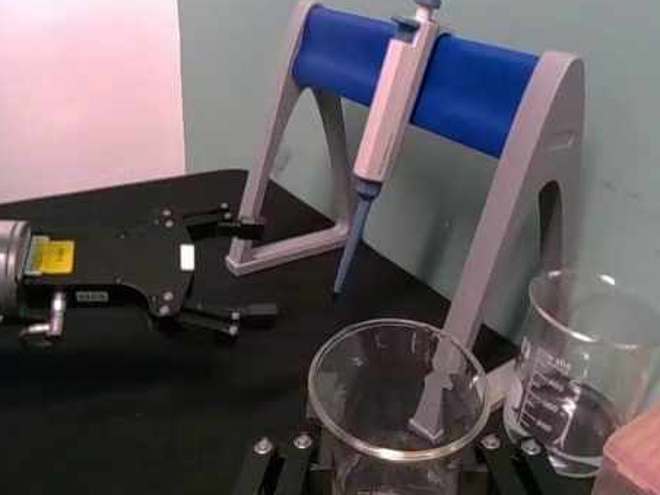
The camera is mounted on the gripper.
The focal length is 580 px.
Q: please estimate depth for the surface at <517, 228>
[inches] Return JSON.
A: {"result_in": 14.4}
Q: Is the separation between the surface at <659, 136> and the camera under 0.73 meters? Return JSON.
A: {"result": true}
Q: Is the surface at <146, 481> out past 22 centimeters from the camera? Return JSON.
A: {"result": true}
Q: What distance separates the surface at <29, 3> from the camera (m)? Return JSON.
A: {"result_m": 0.885}
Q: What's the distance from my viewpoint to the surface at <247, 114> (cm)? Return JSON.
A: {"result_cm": 87.8}
